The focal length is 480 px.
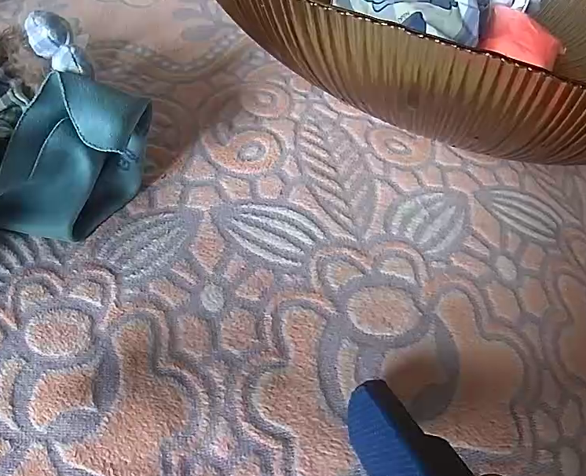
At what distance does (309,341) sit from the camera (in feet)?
0.45

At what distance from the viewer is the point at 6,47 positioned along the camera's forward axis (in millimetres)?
154

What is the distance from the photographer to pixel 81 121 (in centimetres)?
13.5

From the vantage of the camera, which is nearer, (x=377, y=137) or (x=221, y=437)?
(x=221, y=437)

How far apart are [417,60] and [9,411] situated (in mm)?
149

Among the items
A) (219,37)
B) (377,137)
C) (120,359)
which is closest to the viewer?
(120,359)

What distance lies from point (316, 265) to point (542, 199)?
103 mm

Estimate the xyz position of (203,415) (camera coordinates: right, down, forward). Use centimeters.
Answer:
(-2.2, 4.8, 12.2)

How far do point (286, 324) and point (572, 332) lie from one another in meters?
0.10

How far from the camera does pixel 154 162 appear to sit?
181 millimetres

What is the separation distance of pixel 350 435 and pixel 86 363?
7.8 centimetres

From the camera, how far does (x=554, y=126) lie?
4.80 inches

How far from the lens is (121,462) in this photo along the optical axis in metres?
0.11

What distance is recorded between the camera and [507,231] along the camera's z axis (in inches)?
6.61

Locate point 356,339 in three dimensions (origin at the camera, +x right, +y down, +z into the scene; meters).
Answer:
(0.019, 0.029, 0.139)

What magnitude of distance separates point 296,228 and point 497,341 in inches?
2.99

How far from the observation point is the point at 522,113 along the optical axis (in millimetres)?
121

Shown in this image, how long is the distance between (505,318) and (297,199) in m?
0.08

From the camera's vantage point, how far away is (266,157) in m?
0.18

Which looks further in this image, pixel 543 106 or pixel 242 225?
pixel 242 225

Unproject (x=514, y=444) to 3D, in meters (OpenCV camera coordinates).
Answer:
(0.067, 0.056, 0.120)

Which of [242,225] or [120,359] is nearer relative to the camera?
[120,359]

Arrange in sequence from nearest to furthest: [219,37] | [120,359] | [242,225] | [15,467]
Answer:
1. [15,467]
2. [120,359]
3. [242,225]
4. [219,37]
